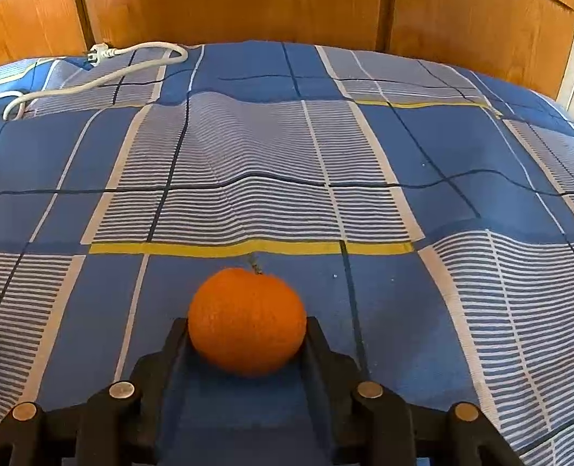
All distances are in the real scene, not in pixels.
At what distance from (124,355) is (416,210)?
6.32 inches

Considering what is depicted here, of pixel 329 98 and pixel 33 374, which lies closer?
pixel 33 374

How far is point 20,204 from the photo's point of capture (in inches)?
6.61

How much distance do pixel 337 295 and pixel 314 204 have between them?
0.06 metres

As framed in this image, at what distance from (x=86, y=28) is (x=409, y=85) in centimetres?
40.4

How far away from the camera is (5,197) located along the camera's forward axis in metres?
0.17

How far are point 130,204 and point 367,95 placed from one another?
0.717 ft

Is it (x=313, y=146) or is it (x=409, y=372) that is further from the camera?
(x=313, y=146)

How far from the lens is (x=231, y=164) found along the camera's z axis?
7.76 inches

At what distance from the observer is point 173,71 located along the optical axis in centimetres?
28.6

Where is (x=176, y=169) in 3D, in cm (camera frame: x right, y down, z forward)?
(-6.7, -4.0, 19.4)

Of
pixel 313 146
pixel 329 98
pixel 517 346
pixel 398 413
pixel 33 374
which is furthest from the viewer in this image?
pixel 329 98

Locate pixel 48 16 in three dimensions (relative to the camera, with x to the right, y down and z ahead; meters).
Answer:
(-0.307, -0.298, 0.289)

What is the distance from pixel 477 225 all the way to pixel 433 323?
2.99 inches

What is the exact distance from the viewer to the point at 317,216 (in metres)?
0.17

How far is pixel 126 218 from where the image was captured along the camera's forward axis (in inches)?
6.47

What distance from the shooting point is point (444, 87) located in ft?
1.00

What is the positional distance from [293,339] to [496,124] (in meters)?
0.29

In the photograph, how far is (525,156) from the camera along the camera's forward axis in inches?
9.18

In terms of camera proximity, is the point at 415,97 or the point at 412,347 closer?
the point at 412,347

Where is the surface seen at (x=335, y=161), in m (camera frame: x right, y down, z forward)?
(0.031, -0.044, 0.204)

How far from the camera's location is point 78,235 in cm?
15.5

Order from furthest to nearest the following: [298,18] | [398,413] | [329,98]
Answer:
[298,18], [329,98], [398,413]
